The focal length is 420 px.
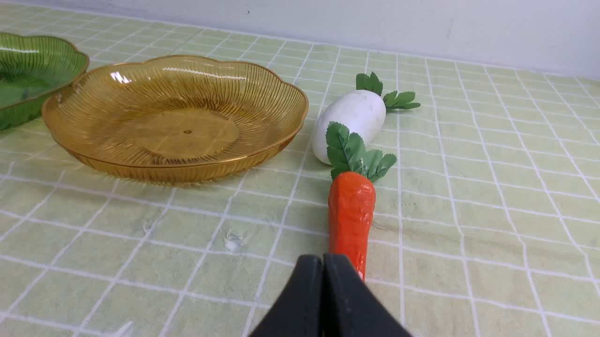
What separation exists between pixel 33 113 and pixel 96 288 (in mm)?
239

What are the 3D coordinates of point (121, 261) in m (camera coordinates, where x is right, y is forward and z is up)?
(-0.132, 0.300, -0.060)

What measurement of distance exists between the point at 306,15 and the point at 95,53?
33.9 cm

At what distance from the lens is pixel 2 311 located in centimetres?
26.0

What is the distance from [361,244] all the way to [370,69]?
0.419 meters

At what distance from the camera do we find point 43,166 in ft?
1.254

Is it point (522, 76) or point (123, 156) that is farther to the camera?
point (522, 76)

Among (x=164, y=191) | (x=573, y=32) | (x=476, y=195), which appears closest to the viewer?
(x=164, y=191)

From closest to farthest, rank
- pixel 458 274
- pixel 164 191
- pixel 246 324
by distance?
pixel 246 324, pixel 458 274, pixel 164 191

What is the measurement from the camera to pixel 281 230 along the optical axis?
0.338 m

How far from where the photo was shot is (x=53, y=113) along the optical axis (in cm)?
40.1

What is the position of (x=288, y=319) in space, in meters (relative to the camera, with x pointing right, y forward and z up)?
(-0.004, 0.082, -0.028)

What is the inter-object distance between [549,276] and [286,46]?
1.771 feet

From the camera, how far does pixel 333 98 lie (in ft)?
1.825

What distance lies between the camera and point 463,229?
0.358 metres

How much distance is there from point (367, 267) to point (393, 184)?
11.5 cm

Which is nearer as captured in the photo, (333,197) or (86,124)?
(333,197)

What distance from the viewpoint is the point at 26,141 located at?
1.357ft

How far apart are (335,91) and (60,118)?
0.327m

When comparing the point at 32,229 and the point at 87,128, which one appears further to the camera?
the point at 87,128

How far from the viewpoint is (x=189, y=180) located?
35.6 cm

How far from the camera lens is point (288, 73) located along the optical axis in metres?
0.617

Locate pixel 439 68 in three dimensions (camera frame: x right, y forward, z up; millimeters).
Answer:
(209, 683, 174)
